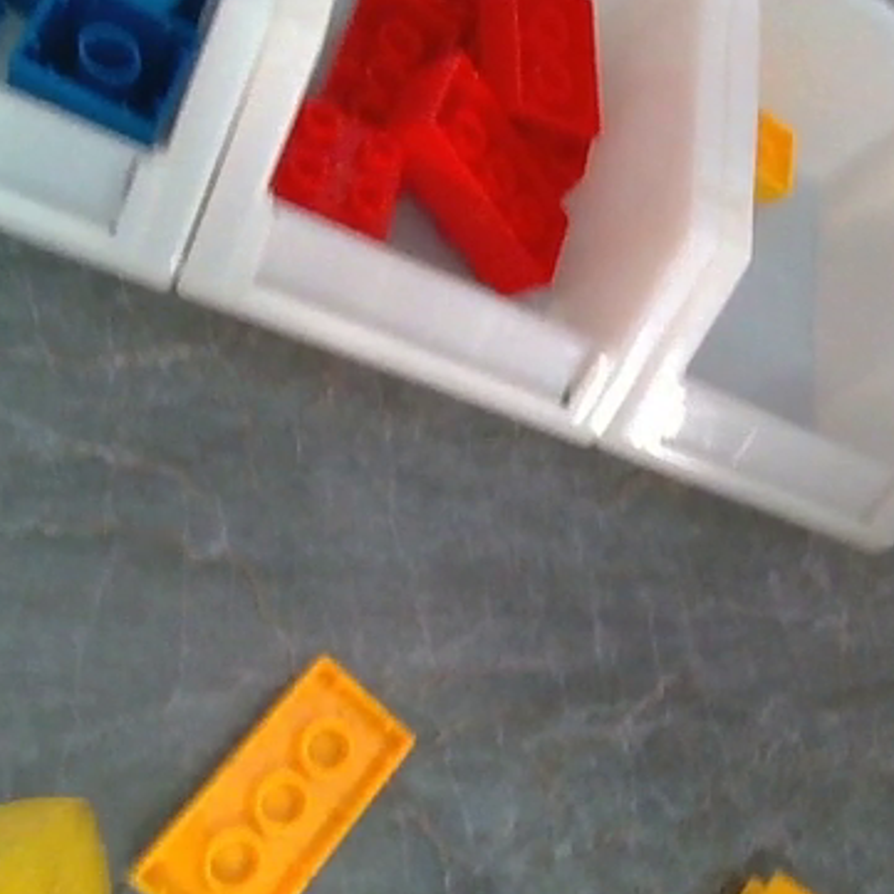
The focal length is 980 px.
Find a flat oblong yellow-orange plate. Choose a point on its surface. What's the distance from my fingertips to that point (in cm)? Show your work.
Where the fingertips would meet: at (574, 843), depth ≈ 9.4 cm
Flat oblong yellow-orange plate: at (273, 808), depth ≈ 22.4 cm
Forward = object depth - fingertip depth = 22.4 - 9.4 = 13.0 cm
Right of the fingertips ≈ -6.8 cm
Down from the fingertips ≈ 4.0 cm
Total distance = √(forward² + right² + down²) = √(13.0² + (-6.8)² + 4.0²) = 15.2 cm
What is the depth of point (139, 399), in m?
0.24
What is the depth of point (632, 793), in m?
0.29
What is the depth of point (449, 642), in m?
0.27
